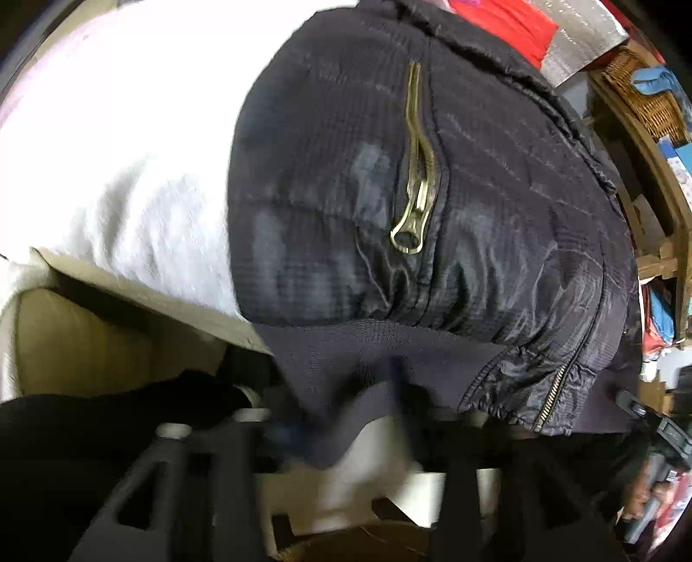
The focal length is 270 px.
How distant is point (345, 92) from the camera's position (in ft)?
0.299

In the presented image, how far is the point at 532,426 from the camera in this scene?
0.161m

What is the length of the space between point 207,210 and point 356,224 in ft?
0.196

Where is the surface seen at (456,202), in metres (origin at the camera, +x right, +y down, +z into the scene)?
(0.045, -0.038, 0.096)

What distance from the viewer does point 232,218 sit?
0.091m

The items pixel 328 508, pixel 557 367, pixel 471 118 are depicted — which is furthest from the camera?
pixel 328 508

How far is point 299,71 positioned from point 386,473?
633 millimetres

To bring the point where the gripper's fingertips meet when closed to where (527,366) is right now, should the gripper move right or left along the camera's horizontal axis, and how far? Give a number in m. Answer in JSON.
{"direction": "right", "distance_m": 0.128}

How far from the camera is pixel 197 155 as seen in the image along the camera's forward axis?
85mm

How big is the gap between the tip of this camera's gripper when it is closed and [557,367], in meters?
0.166

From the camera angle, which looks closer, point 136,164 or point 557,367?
point 136,164

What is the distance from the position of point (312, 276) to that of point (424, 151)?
70mm

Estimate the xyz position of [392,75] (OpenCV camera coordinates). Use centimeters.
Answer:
(2.3, -11.0, 9.6)

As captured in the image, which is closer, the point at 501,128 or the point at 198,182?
the point at 198,182

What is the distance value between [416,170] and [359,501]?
60.3 cm

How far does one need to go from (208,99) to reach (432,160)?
0.346 feet

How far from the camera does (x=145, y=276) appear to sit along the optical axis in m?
0.098

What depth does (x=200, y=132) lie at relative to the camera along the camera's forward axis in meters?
0.085

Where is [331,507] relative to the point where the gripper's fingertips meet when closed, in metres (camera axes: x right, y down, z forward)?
(-0.029, 0.408, 0.295)

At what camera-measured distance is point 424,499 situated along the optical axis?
480 mm

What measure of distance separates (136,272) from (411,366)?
140 millimetres

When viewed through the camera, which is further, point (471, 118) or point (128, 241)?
point (471, 118)

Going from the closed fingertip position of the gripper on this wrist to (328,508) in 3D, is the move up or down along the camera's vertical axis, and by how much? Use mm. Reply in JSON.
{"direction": "down", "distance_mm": 408}

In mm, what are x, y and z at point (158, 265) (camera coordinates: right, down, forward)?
(-84, -14, 97)

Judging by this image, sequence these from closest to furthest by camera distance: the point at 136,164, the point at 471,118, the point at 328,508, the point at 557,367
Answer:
1. the point at 136,164
2. the point at 471,118
3. the point at 557,367
4. the point at 328,508

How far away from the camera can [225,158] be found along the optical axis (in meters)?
0.088

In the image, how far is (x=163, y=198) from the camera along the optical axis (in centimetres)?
8.6
